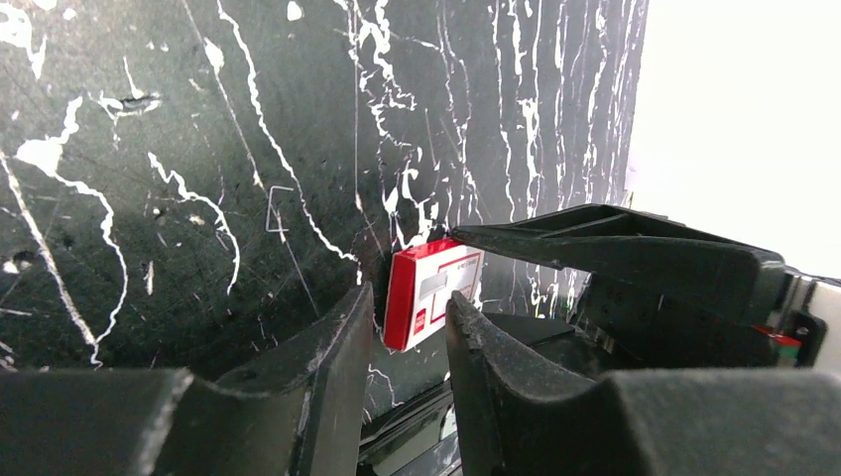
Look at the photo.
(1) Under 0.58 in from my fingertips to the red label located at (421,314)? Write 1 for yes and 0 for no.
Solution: 0
